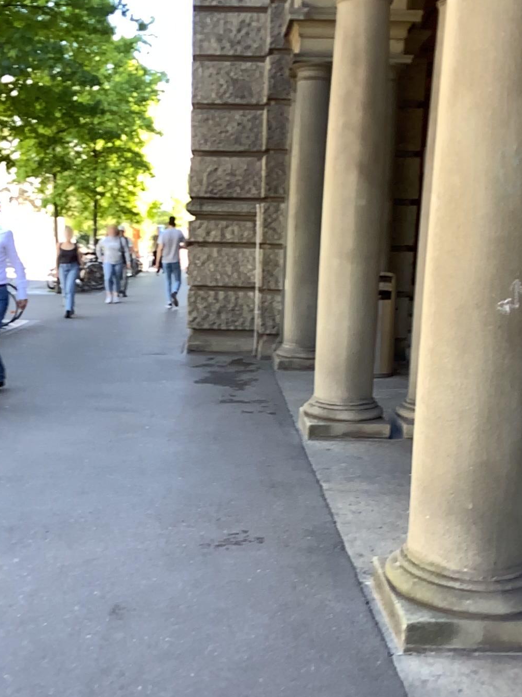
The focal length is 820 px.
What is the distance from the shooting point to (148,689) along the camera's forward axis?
2.52m

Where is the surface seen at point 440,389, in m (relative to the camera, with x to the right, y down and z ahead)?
(0.61, 0.14, 2.83)

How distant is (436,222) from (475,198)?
14 centimetres

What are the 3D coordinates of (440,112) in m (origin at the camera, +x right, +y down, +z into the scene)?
(0.59, -0.77, 2.77)

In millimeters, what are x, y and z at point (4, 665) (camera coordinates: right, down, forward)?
(-856, 1058, 2644)

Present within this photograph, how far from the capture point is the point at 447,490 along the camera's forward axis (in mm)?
2850

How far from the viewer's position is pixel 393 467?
4.94 metres

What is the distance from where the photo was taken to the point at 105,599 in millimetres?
3166

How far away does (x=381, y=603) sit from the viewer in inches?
117

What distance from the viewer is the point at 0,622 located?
9.68ft

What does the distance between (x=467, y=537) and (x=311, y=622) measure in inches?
25.4

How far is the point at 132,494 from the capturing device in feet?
14.7

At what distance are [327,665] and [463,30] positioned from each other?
82.4 inches

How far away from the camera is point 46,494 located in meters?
4.46

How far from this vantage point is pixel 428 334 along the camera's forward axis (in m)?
2.81
